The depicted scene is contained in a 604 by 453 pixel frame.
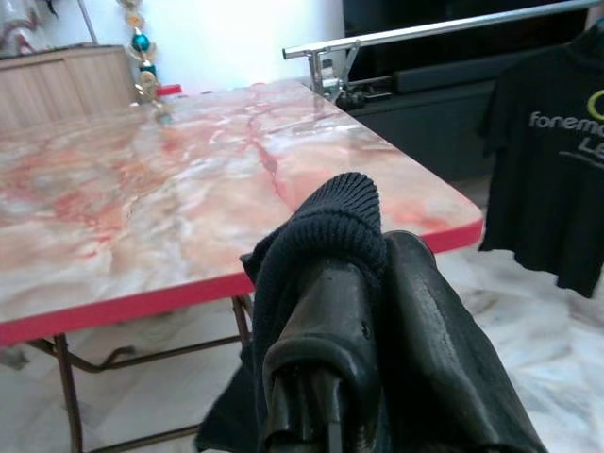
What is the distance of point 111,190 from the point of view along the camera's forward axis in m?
0.395

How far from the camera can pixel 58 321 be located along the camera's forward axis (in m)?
0.237

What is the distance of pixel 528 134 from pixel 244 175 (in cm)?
95.6

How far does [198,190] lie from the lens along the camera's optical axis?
360 mm

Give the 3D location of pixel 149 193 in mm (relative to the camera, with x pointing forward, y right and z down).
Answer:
(370, -151, -26)

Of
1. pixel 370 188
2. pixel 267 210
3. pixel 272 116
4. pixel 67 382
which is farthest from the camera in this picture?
pixel 67 382

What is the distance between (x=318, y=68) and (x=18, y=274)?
0.714 meters

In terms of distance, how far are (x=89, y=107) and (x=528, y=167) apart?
1.274m

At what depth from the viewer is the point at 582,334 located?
1.063 meters

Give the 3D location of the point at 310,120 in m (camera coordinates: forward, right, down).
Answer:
(0.560, 0.012, -0.149)

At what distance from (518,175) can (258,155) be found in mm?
957

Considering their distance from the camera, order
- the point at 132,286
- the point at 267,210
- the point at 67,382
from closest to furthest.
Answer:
the point at 132,286 → the point at 267,210 → the point at 67,382

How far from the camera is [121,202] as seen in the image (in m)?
0.361

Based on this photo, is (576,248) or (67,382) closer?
(67,382)

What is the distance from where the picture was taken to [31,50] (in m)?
1.202

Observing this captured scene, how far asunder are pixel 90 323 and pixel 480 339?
249 millimetres

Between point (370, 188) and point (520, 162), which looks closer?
point (370, 188)

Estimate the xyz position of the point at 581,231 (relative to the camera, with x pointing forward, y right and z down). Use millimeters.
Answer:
(1041, 775, 30)

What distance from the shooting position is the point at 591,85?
88.4 centimetres

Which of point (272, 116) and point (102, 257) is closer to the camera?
point (102, 257)

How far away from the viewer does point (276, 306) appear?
3.16 inches

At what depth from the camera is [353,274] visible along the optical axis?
7.0 centimetres

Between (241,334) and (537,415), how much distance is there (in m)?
0.721
